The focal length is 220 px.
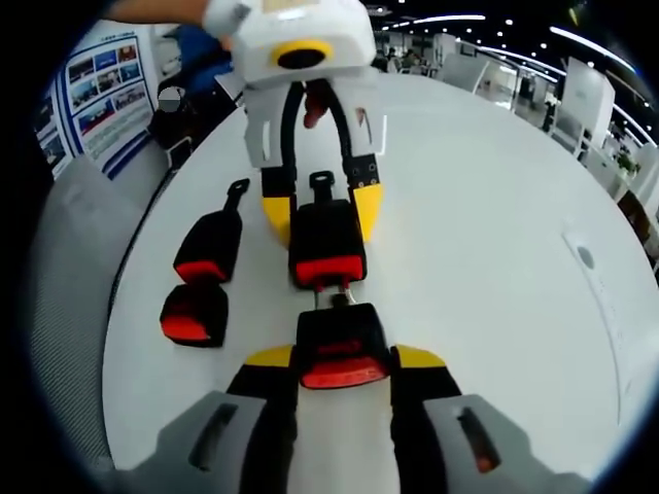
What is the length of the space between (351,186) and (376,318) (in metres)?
0.089

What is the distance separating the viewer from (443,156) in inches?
10.55

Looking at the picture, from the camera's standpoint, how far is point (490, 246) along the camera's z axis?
166mm

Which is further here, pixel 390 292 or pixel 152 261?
pixel 152 261

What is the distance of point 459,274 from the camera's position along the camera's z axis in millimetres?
153

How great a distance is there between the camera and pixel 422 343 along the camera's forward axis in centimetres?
12.4

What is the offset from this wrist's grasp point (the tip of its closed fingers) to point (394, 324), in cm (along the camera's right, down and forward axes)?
(3.3, -1.4, 0.9)

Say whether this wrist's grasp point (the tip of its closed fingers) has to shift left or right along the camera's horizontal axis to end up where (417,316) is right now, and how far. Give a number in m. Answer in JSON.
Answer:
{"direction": "right", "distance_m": 0.050}

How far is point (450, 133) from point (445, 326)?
1.229 ft

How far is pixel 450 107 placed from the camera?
476mm

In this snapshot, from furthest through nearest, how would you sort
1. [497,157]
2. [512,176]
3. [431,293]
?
[497,157] > [512,176] > [431,293]

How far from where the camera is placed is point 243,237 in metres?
0.195

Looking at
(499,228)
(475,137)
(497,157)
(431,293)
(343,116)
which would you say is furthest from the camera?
(475,137)

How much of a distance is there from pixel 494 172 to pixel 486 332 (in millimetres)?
249

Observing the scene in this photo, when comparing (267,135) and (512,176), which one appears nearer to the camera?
(267,135)

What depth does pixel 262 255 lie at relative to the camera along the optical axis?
0.179 meters

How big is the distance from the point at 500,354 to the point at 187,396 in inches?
8.97

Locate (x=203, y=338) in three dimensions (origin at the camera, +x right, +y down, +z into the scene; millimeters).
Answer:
(-87, 56, 113)

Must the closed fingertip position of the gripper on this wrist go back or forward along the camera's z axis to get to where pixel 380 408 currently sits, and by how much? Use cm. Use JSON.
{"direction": "back", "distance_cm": 2.4}

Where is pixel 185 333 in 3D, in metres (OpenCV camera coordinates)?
(-0.102, 0.055, 0.112)

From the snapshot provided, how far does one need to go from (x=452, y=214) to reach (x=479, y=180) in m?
0.098

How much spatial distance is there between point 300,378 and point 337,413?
3.5cm

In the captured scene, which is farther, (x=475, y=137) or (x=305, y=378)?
(x=475, y=137)

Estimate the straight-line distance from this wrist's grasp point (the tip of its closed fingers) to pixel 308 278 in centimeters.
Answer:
5.2

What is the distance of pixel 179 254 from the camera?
5.71 inches

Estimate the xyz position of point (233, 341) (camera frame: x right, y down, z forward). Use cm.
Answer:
(-7.5, 6.4, 13.3)

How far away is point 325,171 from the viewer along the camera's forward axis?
24.4cm
